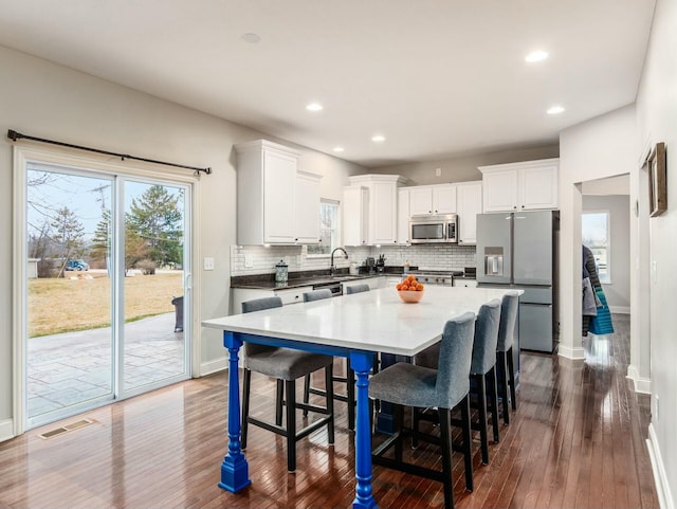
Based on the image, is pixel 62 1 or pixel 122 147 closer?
pixel 62 1

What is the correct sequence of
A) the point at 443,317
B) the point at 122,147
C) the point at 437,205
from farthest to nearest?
the point at 437,205, the point at 122,147, the point at 443,317

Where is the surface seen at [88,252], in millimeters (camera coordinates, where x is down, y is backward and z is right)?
(-18, -3605, -2112)

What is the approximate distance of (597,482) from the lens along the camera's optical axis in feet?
7.82

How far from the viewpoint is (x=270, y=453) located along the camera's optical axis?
2.74 metres

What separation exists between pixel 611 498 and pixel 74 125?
4.38 meters

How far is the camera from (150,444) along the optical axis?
2861mm

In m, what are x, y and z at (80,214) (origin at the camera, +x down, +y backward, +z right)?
(-0.33, -3.54, -2.14)

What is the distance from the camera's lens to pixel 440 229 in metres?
6.62

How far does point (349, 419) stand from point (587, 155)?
405cm

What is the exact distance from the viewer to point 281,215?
16.7ft

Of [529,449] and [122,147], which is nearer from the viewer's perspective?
[529,449]

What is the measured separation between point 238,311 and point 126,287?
1296 mm

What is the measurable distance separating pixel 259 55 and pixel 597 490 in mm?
3526

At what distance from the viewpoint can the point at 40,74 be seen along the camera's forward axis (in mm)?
3209

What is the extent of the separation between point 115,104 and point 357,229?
13.1 feet

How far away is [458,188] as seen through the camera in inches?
257

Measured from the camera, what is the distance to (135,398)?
12.4 ft

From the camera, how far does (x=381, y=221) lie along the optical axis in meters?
7.01

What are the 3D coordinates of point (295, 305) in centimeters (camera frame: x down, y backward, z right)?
(39, -326, -33)

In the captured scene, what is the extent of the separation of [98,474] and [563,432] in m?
3.03

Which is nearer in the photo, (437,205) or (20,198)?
(20,198)

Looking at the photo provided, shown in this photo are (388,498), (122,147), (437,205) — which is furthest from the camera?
(437,205)
